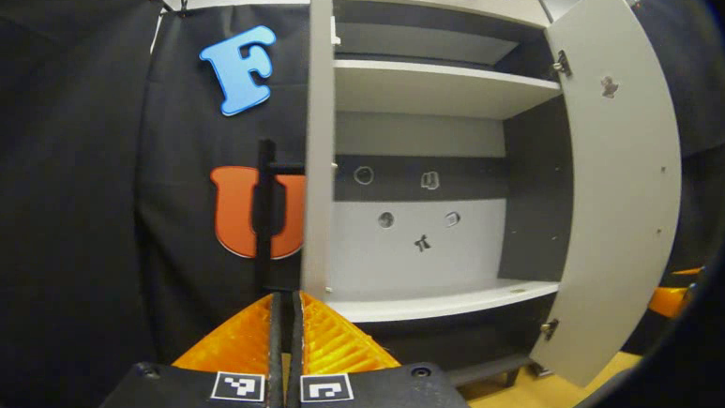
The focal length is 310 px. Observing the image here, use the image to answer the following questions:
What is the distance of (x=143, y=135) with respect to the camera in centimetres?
69.1

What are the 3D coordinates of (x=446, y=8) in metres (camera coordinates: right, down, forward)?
(0.171, -0.369, 0.406)

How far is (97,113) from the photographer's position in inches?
18.82

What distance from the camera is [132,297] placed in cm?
61.4

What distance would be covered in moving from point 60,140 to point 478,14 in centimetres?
90.0

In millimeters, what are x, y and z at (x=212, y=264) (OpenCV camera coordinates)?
(-408, 205, 753)

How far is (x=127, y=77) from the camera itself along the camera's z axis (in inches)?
22.08

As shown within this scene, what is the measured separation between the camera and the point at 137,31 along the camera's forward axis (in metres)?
0.550

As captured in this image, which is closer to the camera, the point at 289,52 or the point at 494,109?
the point at 494,109

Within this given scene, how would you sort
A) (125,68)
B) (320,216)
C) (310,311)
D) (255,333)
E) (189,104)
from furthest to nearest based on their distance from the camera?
(189,104) → (125,68) → (320,216) → (310,311) → (255,333)

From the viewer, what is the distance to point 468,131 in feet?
2.267

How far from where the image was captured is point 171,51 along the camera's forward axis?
708 millimetres

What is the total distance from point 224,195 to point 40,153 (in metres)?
0.507

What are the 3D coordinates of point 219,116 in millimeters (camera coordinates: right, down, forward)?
(-416, -289, 776)

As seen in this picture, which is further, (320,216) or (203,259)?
(203,259)

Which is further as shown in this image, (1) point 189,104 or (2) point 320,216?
(1) point 189,104

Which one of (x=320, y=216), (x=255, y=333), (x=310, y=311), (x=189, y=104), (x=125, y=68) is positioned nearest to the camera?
(x=255, y=333)

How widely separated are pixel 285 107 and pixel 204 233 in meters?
0.481

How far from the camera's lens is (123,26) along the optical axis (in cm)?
48.7

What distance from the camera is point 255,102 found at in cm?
79.9

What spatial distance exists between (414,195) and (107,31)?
0.928 m

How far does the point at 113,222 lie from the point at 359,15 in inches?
30.96

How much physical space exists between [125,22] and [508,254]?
1280 millimetres
